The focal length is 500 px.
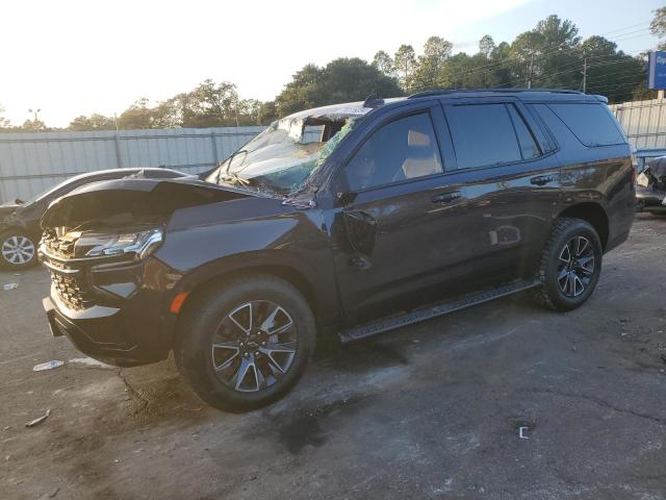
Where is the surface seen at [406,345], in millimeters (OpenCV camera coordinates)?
(594, 771, 4086)

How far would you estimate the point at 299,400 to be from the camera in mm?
3275

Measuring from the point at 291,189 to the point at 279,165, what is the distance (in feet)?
1.54

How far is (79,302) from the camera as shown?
9.59ft

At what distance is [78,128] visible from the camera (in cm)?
6844

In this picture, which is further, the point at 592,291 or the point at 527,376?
the point at 592,291

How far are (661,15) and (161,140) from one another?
84330 mm

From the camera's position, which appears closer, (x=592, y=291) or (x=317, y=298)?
(x=317, y=298)

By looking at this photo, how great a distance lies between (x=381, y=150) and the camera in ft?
11.3

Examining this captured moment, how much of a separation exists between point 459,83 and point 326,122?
8097 cm

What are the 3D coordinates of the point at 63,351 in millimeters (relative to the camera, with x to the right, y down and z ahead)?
(-2298, 867, 4312)

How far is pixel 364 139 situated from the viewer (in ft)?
11.0

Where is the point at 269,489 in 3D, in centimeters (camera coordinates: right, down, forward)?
(-31, 116, 245)

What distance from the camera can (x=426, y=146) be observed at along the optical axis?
11.9 ft

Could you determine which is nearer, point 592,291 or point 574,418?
point 574,418

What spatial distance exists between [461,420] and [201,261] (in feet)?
5.78

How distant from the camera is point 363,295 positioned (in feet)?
11.1

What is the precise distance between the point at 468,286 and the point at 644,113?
23.3 metres

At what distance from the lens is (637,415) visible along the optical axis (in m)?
2.93

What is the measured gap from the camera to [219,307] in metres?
2.89

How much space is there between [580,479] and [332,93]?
196ft

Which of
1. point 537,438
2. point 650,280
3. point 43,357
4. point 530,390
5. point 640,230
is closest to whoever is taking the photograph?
point 537,438

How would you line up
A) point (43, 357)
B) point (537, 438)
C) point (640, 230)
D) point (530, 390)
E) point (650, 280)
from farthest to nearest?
1. point (640, 230)
2. point (650, 280)
3. point (43, 357)
4. point (530, 390)
5. point (537, 438)
